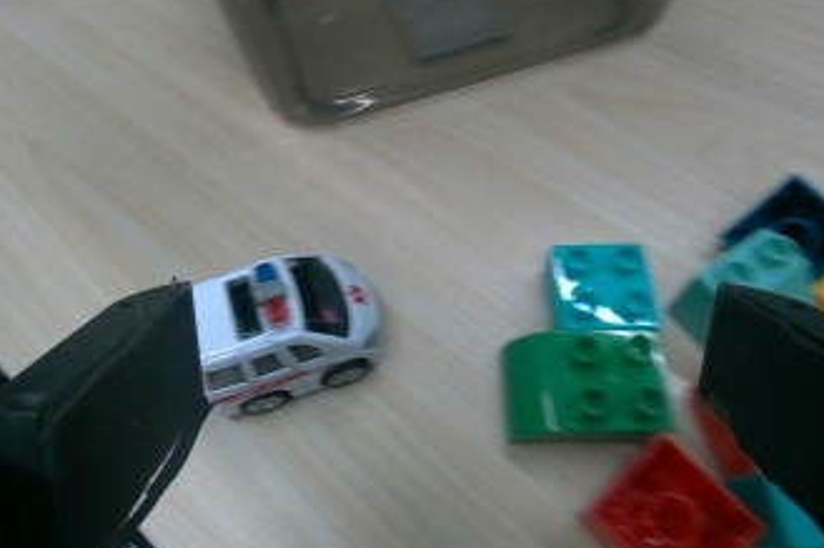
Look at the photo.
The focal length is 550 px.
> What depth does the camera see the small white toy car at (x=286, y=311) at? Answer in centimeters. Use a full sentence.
Measured from the camera, the small white toy car at (x=286, y=311) is 16.3cm away.
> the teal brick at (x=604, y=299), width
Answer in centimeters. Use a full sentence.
The teal brick at (x=604, y=299) measures 3.3cm across.
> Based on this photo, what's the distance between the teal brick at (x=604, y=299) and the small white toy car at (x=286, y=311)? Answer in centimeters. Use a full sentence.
The distance from the teal brick at (x=604, y=299) to the small white toy car at (x=286, y=311) is 10.2cm.
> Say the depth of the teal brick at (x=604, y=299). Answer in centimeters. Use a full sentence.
By my estimate, the teal brick at (x=604, y=299) is 17.8cm from the camera.
